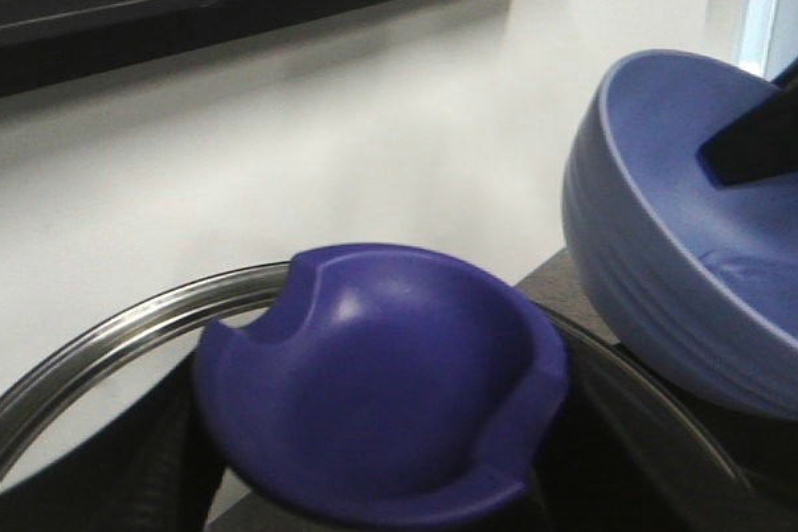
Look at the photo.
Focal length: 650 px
[request] Is the gripper to the left of the light blue bowl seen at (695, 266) in the image? Reply YES or NO.
[reply] YES
[request] Along the approach axis, how far is the light blue bowl ahead of the jaws? A rough figure will do.
[reply] Something like 7 cm.
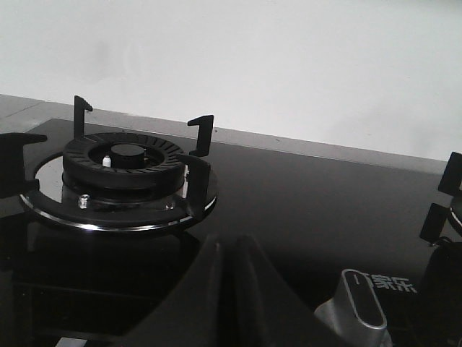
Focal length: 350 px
[request] Is the gripper to the left of the silver knob seen at (354, 314) in the image? Reply YES or NO.
[reply] YES
[request] Along the approach axis, how far is the silver knob seen at (354, 314) ahead of the jaws? A rough figure will do.
[reply] Something like 4 cm.
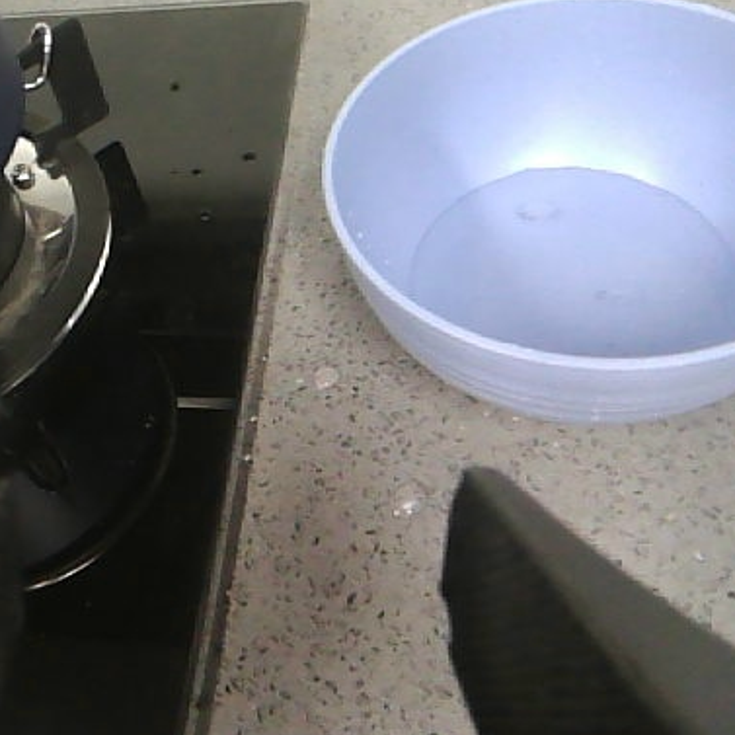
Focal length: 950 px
[request] Is the gripper to the left of the bowl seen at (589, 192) in the image? Reply YES or NO.
[reply] YES
[request] Along the approach axis, how far is the bowl ahead of the jaws? A rough figure will do.
[reply] Something like 23 cm.
